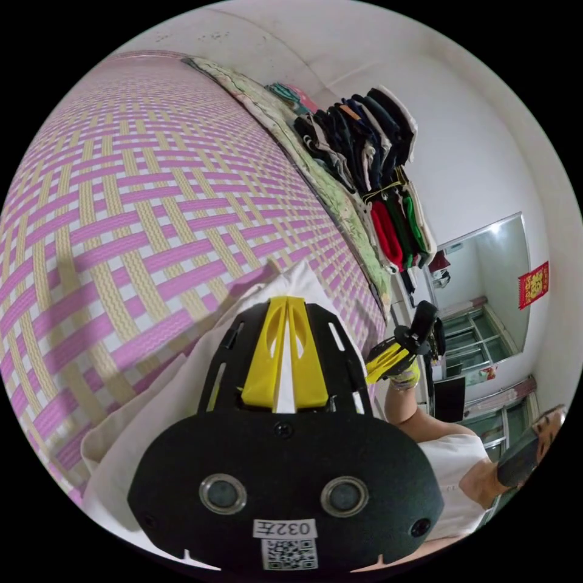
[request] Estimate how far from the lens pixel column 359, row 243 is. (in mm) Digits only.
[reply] 570
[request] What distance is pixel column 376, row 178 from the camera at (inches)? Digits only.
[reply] 29.5
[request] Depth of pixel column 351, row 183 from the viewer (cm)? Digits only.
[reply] 75.1
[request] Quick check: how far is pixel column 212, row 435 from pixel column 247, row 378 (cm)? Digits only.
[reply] 2.9
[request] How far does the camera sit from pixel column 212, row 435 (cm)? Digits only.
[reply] 4.2
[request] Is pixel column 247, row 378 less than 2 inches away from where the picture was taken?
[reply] no
